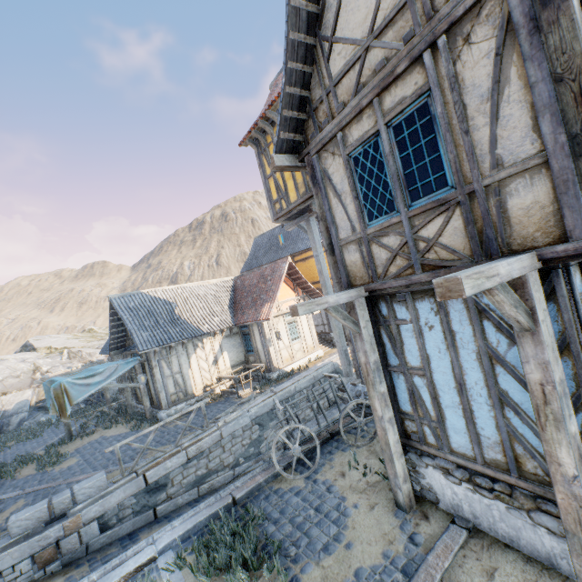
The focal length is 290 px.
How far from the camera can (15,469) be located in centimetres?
1185

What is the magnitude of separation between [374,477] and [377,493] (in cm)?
47

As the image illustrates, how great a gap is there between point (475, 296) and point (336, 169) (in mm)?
3220

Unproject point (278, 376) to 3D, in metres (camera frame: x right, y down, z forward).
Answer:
(-0.66, 4.55, 15.57)

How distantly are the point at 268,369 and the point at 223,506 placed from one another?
9.64 metres

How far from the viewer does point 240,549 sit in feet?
16.6

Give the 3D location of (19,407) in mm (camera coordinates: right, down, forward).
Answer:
(-18467, 7950, 19797)

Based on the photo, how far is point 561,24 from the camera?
2.67m

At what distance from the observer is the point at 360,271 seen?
5414 mm

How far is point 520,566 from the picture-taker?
392cm

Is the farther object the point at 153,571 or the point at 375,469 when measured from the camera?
the point at 375,469

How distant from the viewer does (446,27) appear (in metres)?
3.41

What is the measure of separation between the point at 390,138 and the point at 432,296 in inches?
97.0

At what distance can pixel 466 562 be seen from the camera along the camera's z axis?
13.6 feet

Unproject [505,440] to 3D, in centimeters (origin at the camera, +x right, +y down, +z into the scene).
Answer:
(294, 205, 400)

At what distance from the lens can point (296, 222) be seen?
10602mm

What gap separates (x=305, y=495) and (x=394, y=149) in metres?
6.94

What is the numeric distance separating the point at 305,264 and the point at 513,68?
17179 millimetres

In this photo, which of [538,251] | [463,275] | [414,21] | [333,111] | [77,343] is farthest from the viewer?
[77,343]

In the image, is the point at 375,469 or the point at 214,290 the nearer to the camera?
the point at 375,469

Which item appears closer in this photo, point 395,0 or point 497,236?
point 497,236

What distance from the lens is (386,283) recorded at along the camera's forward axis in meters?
4.91

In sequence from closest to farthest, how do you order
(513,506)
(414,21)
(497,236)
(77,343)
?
(497,236) < (414,21) < (513,506) < (77,343)
